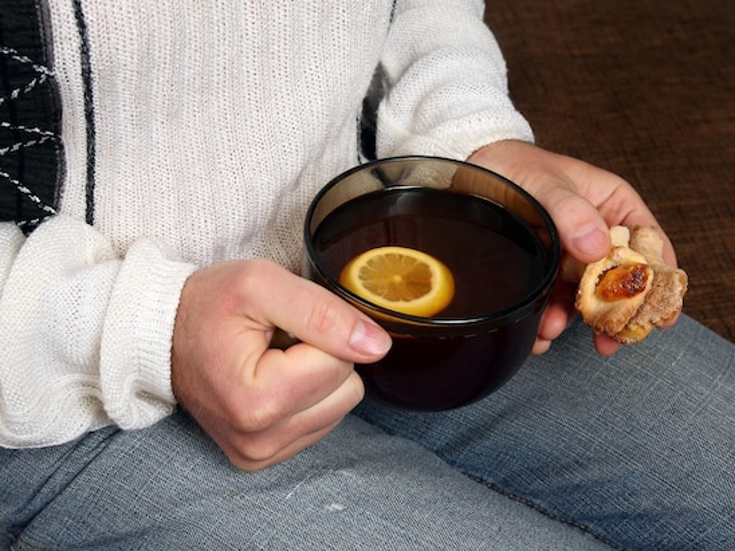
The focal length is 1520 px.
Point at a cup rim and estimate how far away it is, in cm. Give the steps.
Location: (440, 322)
Opposite edges: (303, 233), (555, 276)
Span in pixels = √((555 − 303)² + (276 − 233)²) = 256 px
True span ≈ 11.5 cm
Depth = focal length × true span ÷ span in pixels = 1520 × 11.5 ÷ 256 = 68.3 cm
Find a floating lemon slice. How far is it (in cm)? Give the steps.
Location: (400, 280)
Opposite edges: (344, 268), (454, 291)
Span in pixels = √((454 − 344)² + (291 − 268)²) = 112 px
True span ≈ 5.3 cm
Depth = focal length × true span ÷ span in pixels = 1520 × 5.3 ÷ 112 = 71.9 cm
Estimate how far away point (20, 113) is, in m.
0.730
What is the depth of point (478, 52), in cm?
93.5
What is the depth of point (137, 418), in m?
0.772
